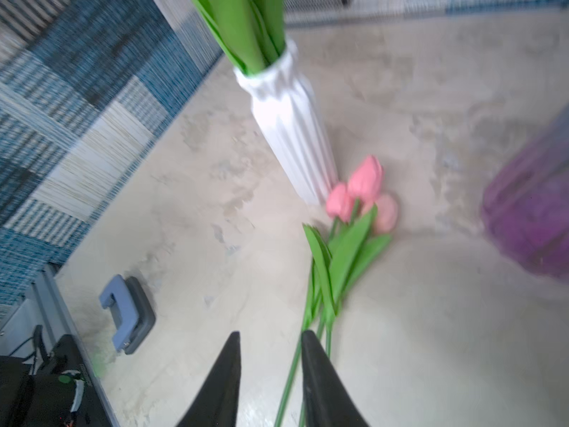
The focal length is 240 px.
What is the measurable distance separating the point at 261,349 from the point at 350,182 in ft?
0.679

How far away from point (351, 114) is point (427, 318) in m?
0.278

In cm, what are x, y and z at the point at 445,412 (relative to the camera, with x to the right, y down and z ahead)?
(13.2, 15.3, 20.7)

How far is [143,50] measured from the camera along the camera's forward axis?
1.738 feet

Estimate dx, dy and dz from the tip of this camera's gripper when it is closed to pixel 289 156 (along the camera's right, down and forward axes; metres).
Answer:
(0.009, -0.105, 0.153)

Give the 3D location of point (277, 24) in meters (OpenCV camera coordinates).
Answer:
(-0.006, -0.130, 0.175)

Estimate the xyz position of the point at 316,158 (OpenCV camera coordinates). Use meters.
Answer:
(0.033, -0.054, 0.258)

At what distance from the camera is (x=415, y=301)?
247mm

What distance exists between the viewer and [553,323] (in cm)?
20.9

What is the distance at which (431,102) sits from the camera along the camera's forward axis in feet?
1.106

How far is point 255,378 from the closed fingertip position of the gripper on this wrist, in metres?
0.210

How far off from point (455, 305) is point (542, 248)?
0.262 ft

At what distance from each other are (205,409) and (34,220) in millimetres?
659

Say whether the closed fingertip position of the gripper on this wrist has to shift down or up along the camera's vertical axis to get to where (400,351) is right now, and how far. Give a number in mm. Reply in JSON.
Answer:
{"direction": "down", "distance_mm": 71}

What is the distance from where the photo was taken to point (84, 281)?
44.4 centimetres

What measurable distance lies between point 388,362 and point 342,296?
67 millimetres

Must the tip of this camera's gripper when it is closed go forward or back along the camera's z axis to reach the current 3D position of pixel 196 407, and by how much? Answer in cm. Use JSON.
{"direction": "back", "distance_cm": 3.5}

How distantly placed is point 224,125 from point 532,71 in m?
0.463

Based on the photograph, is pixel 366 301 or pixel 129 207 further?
pixel 129 207

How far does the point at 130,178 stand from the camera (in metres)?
0.538

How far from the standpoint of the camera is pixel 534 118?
0.927ft

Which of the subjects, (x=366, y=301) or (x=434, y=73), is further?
(x=434, y=73)

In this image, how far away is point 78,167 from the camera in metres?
0.506

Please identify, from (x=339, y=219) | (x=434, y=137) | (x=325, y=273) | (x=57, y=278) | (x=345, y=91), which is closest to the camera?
(x=325, y=273)

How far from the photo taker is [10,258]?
0.467m

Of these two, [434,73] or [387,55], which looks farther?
[387,55]

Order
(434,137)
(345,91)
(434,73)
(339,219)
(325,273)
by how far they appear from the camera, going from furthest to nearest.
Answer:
(345,91) → (434,73) → (434,137) → (339,219) → (325,273)
